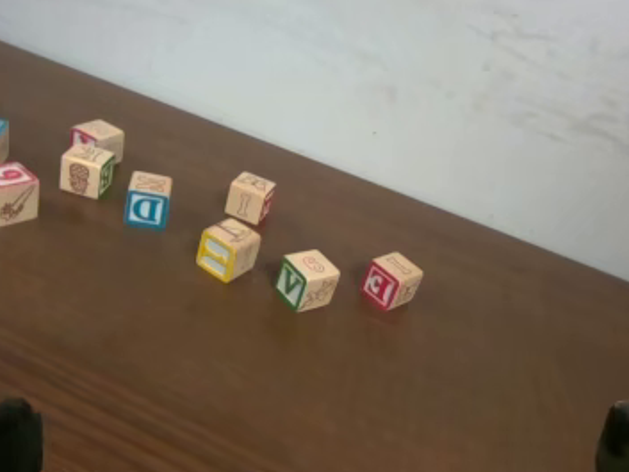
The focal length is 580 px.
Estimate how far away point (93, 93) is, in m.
0.63
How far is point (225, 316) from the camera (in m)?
0.38
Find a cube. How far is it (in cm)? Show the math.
Position in the image: (8, 186)
Endpoints: (7, 164), (7, 225)
Size in pixels = 225 − 164 = 61 px
Physical size ≈ 4.2 cm
Distance = focal length × physical size ÷ size in pixels = 580 × 4.2 ÷ 61 = 39.9 cm
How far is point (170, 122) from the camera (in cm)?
62.3
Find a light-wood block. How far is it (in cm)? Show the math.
Position in the image: (391, 282)
Endpoints: (379, 304), (403, 257)
Size in pixels = √((403 − 379)² + (304 − 257)²) = 53 px
Physical size ≈ 4.1 cm
Distance = focal length × physical size ÷ size in pixels = 580 × 4.1 ÷ 53 = 44.9 cm
